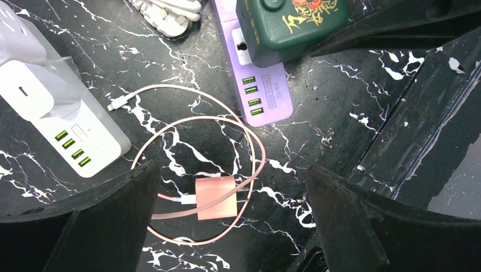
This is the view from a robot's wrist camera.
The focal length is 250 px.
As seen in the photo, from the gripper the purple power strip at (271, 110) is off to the right.
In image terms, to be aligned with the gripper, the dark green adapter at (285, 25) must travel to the left.
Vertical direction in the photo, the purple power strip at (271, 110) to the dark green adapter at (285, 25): up.
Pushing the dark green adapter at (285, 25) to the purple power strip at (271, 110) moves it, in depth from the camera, farther
